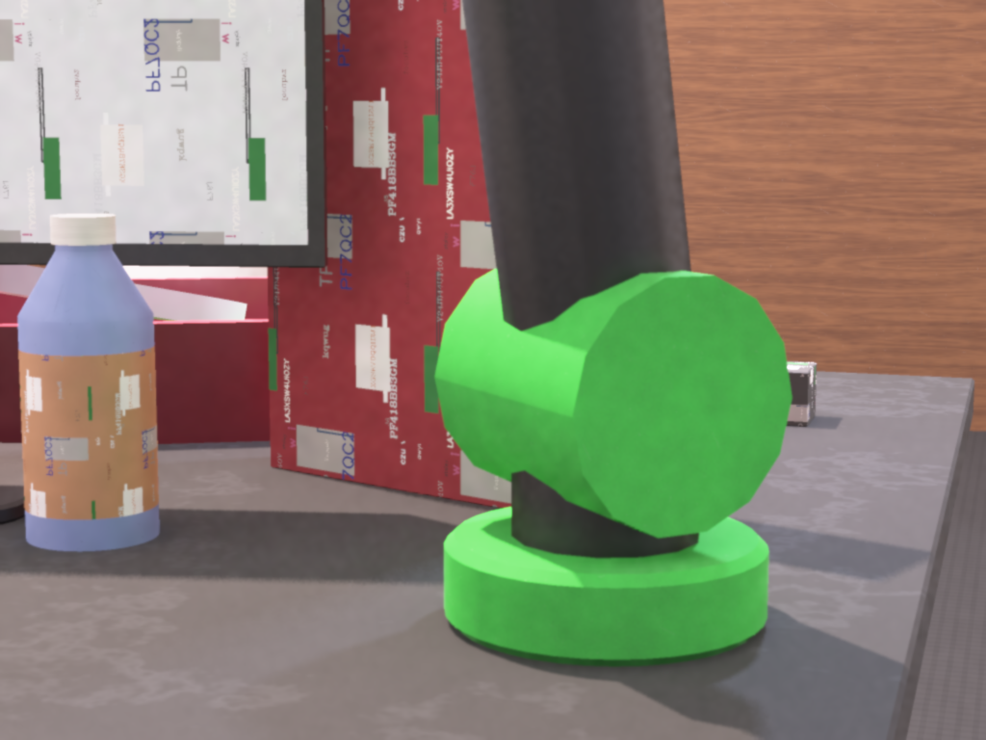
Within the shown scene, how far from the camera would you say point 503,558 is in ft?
2.131

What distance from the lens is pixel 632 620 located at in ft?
2.054

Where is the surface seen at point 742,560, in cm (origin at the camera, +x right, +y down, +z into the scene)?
(9.5, 7.2, 65.2)

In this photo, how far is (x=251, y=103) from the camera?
0.877 meters

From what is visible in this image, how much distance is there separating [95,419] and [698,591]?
1.013 ft

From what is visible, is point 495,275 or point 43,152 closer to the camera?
point 495,275

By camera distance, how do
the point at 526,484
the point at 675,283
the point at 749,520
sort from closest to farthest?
the point at 675,283
the point at 526,484
the point at 749,520

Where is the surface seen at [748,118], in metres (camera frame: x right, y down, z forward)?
(0.703, -0.690, 4.706)

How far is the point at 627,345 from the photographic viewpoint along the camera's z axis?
0.616 metres

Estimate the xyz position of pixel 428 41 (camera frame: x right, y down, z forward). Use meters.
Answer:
(-0.033, -0.168, 0.879)

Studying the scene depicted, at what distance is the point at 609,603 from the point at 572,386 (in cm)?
8.2

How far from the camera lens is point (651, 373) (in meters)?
0.623

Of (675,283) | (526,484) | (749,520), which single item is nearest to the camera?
(675,283)

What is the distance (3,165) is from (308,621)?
1.129 feet

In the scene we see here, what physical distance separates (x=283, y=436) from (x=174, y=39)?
0.235 metres

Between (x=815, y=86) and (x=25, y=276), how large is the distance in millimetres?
3840

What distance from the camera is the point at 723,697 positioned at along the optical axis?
23.60 inches

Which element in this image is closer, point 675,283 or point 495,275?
point 675,283

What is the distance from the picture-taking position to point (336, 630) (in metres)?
0.676

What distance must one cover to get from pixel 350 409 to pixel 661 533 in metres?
0.341

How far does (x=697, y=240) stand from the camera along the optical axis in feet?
15.654

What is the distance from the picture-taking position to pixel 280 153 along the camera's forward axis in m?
0.880

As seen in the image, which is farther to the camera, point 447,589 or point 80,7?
point 80,7
